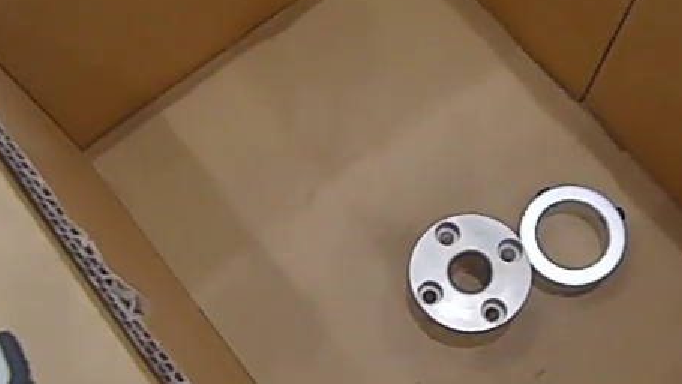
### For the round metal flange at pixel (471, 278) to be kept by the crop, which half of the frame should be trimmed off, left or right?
left

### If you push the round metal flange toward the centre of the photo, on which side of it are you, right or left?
right

